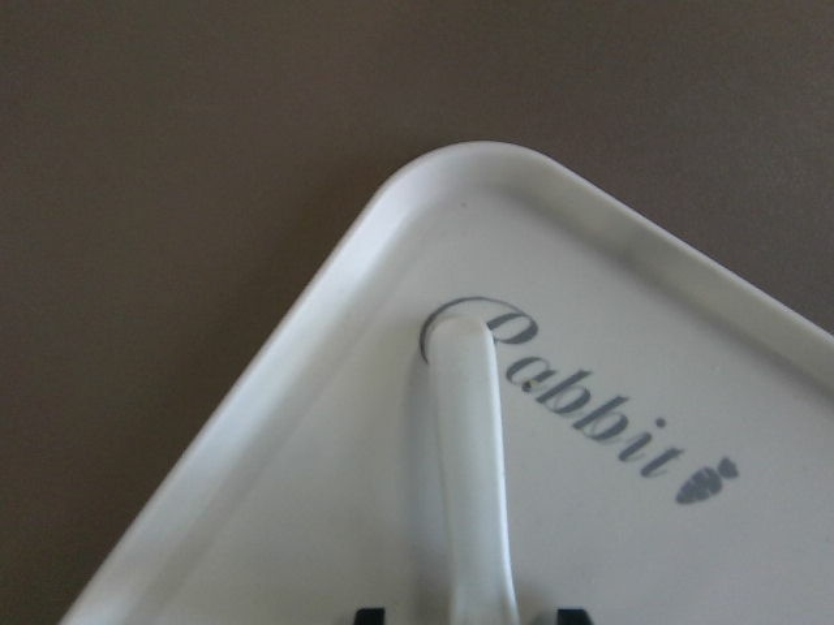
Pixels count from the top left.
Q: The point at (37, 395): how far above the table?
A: 0.0 inches.
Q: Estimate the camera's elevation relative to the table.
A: 6.6 inches.
